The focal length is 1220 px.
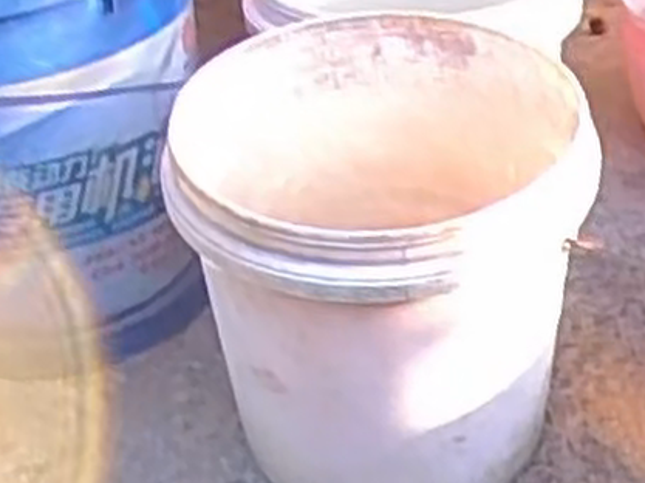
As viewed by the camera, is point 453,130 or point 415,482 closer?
point 415,482

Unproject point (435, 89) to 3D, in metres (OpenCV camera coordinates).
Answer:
(0.083, -0.112, 0.899)

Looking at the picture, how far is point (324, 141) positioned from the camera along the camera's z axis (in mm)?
924

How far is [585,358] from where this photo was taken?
98.8 centimetres

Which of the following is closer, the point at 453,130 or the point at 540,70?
the point at 540,70

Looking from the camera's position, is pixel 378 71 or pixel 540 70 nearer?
pixel 540 70

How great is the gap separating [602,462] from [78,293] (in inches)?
16.57

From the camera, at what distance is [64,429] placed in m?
0.95

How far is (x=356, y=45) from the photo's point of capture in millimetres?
882

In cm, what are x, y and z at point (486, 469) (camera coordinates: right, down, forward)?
(11.2, 15.6, 83.1)

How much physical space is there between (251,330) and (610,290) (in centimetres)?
41.8

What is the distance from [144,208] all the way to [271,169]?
0.341 feet

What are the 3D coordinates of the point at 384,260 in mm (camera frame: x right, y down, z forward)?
(34, 11, 675)

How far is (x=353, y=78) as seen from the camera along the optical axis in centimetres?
89.9

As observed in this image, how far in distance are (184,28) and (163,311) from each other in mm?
232

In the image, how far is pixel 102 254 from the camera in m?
0.95

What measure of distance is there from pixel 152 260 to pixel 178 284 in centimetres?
3.7

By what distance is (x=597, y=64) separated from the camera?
1438 millimetres

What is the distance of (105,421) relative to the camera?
945 mm

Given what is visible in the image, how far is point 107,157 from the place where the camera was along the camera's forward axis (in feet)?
2.98

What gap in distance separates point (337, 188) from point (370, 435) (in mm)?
233
